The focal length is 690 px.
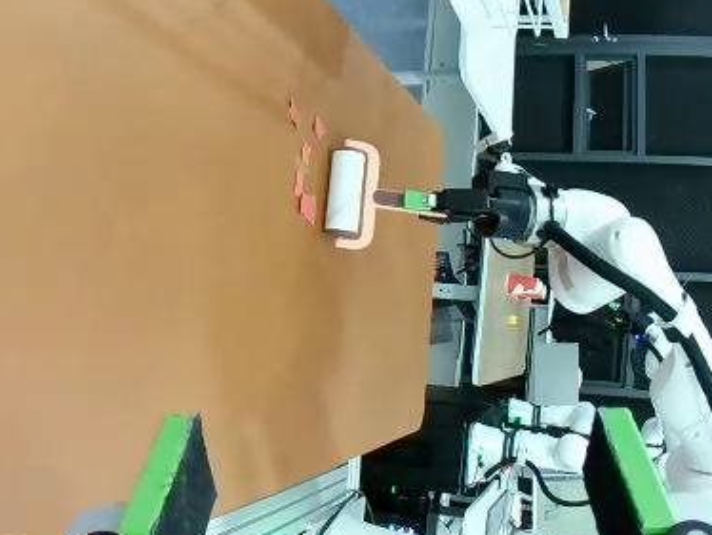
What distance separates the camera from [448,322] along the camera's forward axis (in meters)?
2.39

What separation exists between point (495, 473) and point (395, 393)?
91.5 cm

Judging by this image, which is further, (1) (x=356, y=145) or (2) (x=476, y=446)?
(2) (x=476, y=446)

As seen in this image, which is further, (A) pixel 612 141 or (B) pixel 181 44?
(A) pixel 612 141

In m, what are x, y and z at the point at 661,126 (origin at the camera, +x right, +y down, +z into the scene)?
(1.490, -0.682, 3.098)

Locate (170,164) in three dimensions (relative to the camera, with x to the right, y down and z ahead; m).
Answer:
(-0.152, -0.083, 0.545)

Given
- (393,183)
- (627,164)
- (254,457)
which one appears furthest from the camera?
(627,164)

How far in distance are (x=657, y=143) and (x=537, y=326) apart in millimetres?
1182

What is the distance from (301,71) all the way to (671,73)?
2.95 metres

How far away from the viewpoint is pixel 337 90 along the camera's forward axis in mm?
854

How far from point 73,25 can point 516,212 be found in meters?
0.61

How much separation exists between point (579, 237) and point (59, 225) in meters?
0.67

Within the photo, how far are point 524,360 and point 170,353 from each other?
90.25 inches

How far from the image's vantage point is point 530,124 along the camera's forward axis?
10.864 feet

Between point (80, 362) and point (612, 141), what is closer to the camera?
point (80, 362)

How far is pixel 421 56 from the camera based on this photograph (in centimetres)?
318.0

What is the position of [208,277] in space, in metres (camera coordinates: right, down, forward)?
(-0.133, 0.009, 0.611)

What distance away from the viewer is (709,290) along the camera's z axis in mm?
2941

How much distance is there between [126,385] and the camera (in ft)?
1.66

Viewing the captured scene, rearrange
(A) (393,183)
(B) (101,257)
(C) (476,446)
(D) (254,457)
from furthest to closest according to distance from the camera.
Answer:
(C) (476,446) > (A) (393,183) > (D) (254,457) > (B) (101,257)

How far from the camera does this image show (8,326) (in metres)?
0.39

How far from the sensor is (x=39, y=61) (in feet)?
1.31

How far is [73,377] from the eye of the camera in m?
0.45
